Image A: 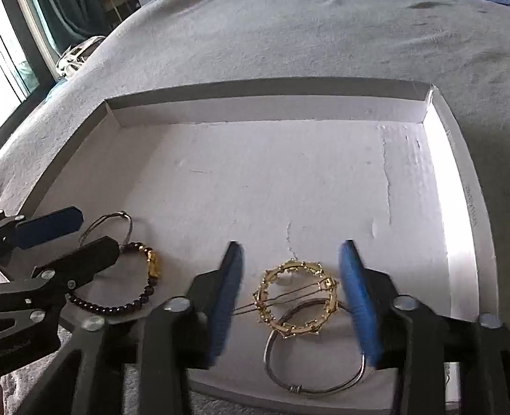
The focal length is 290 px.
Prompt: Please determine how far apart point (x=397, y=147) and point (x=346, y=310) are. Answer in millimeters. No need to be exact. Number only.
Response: 114

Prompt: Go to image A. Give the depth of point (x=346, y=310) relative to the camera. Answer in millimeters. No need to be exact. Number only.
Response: 124

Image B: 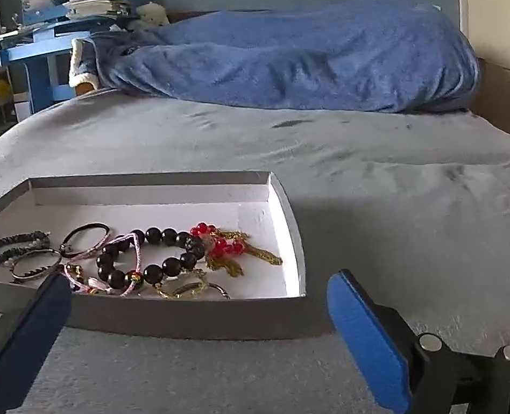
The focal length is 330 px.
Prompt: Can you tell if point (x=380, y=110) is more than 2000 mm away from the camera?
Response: No

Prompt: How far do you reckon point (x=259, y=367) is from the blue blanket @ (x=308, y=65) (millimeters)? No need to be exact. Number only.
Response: 949

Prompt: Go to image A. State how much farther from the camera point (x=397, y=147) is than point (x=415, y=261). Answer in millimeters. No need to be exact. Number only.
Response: 43

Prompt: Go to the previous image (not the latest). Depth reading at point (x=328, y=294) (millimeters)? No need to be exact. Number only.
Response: 130

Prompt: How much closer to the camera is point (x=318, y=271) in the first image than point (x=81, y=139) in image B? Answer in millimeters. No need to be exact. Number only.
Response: 467

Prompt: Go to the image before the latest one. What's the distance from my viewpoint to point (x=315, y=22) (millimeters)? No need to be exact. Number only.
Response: 346

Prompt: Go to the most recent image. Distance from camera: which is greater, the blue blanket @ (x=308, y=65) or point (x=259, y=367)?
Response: blue blanket @ (x=308, y=65)

